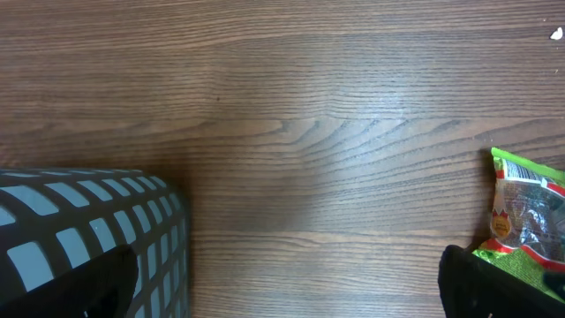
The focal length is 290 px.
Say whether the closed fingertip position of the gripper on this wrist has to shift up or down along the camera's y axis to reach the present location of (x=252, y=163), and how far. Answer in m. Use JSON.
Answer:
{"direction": "up", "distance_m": 0.029}

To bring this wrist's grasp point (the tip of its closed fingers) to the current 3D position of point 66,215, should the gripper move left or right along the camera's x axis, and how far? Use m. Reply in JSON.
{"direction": "left", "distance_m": 0.109}

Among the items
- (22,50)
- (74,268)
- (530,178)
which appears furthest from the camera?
(22,50)

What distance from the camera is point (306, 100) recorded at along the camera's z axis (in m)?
0.308

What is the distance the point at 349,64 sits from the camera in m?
0.302

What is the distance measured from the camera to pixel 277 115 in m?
0.312

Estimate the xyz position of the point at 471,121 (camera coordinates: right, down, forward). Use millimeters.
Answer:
(197, -40, 298)

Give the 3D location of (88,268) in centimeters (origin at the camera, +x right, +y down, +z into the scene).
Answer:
(-5.0, 2.8, 7.3)

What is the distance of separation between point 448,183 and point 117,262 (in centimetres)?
31.6

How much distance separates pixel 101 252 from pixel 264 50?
0.240m

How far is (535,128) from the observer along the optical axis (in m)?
0.293

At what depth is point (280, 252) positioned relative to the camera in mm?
324

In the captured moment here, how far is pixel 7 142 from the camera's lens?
13.34 inches

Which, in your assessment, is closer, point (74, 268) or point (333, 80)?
point (74, 268)

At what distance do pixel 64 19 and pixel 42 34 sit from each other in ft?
0.102

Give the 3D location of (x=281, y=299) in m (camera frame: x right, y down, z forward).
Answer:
(-0.003, 0.161, 0.329)

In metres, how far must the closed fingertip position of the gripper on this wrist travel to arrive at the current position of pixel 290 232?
0.232

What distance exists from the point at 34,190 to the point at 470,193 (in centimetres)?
36.4

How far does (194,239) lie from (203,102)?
0.514 ft

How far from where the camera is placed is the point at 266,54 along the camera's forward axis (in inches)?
12.11

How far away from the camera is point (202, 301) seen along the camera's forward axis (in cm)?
33.6

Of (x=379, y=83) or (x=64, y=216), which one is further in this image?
(x=379, y=83)

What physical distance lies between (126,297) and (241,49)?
0.275 meters

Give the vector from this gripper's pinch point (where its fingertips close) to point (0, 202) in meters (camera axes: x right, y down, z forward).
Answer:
(-0.121, -0.015, 0.027)

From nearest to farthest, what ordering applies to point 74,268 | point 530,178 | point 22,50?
point 74,268
point 530,178
point 22,50

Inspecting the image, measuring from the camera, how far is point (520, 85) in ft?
0.955

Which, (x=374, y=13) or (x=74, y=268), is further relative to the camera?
(x=374, y=13)
